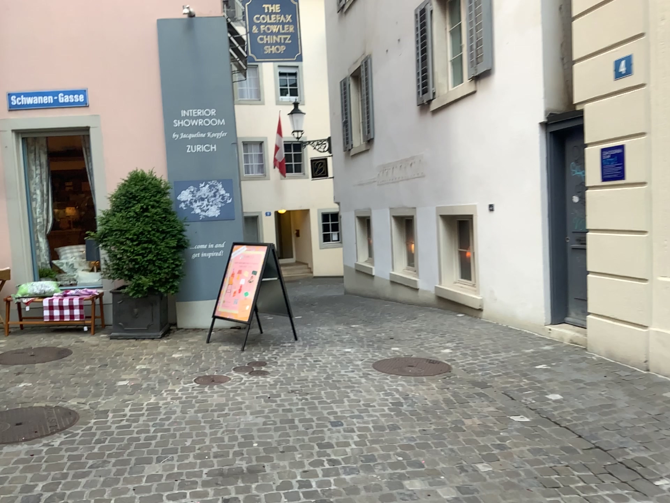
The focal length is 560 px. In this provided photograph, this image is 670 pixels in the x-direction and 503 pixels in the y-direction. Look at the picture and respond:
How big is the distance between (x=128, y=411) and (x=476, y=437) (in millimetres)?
2272

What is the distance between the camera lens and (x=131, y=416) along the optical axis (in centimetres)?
367

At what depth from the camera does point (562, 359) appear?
495cm

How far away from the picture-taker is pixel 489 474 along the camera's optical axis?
2.87m

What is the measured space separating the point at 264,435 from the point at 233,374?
4.45 ft

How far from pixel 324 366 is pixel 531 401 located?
175 cm

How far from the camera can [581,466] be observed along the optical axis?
296cm

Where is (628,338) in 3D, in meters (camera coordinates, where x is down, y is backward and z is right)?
(0.71, -4.61, 2.46)

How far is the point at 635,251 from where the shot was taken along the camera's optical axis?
14.8 feet

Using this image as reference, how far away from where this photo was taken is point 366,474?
9.38 feet

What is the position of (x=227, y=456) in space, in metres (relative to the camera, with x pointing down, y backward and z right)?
(1.12, -3.06, -0.56)

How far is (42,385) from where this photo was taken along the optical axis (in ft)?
14.5

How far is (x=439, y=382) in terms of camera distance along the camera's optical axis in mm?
4418

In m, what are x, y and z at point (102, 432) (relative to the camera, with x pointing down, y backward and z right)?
(1.10, -3.39, -1.38)

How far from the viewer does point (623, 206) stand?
4.76 meters
